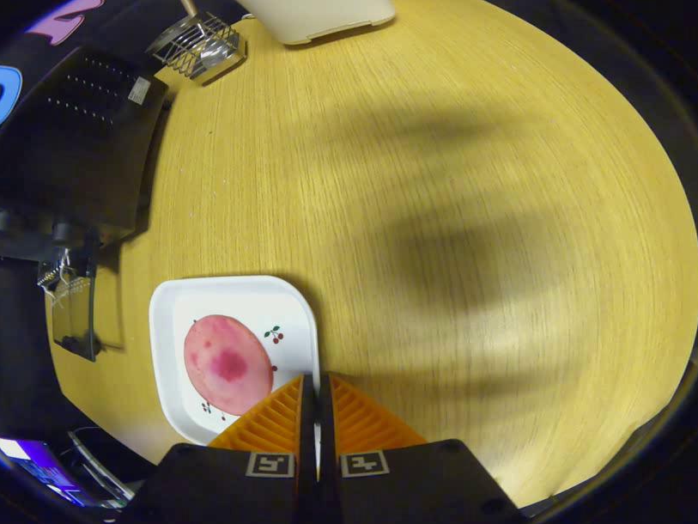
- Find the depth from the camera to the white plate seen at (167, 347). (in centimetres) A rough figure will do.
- 19 centimeters or so.
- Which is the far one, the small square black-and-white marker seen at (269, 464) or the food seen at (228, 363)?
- The food is deeper.
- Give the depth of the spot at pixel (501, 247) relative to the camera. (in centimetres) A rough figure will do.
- 13 centimeters from the camera.
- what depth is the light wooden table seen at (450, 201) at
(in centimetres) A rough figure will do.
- Close to 14 centimeters.
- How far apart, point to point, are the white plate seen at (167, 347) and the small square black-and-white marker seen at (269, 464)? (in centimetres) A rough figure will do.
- Roughly 19 centimeters.
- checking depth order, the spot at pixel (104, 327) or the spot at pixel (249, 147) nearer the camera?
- the spot at pixel (249, 147)
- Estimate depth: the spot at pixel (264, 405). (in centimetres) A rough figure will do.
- 11 centimeters, roughly.
